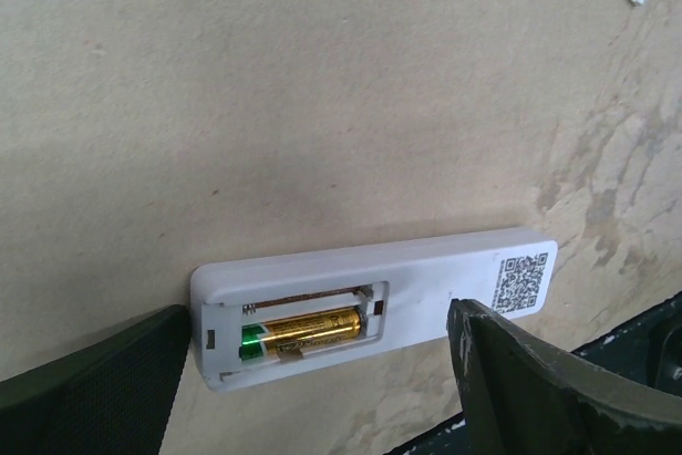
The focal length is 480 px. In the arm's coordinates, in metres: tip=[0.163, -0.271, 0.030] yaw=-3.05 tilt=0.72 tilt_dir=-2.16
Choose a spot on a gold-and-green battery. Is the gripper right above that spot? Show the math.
Gold-and-green battery: pixel (323, 328)
Where the gripper would land: (319, 304)
Offset right in the picture ~ 0.000 m
Offset up in the picture ~ -0.008 m
Picture right, in the arm's axes = (cos(yaw), sin(yaw)) = (cos(-3.05), sin(-3.05)) = (-0.996, -0.091)
Picture up, in the arm's axes = (-sin(yaw), cos(yaw)) = (0.091, -0.996)
Move = offset right * picture right + offset up * picture up = 0.000 * (-0.996, -0.091) + (-0.008) * (0.091, -0.996) = (-0.001, 0.008) m
Goal = tip + move = (0.163, -0.271) + (-0.001, 0.008) = (0.162, -0.263) m
Distance to move = sqrt((-0.001)**2 + 0.008**2) = 0.008 m
Lined up (within 0.02 m)? 0.008 < 0.02, so yes
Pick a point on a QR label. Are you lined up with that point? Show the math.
QR label: pixel (523, 269)
Where the gripper would land: (319, 304)
Offset right in the picture ~ 0.090 m
Offset up in the picture ~ -0.004 m
Picture right, in the arm's axes = (cos(yaw), sin(yaw)) = (cos(-3.05), sin(-3.05)) = (-0.996, -0.091)
Picture up, in the arm's axes = (-sin(yaw), cos(yaw)) = (0.091, -0.996)
Move = offset right * picture right + offset up * picture up = 0.090 * (-0.996, -0.091) + (-0.004) * (0.091, -0.996) = (-0.090, -0.004) m
Goal = tip + move = (0.163, -0.271) + (-0.090, -0.004) = (0.073, -0.275) m
Distance to move = sqrt((-0.090)**2 + (-0.004)**2) = 0.090 m
Lined up (within 0.02 m)? 0.090 >= 0.02, so no
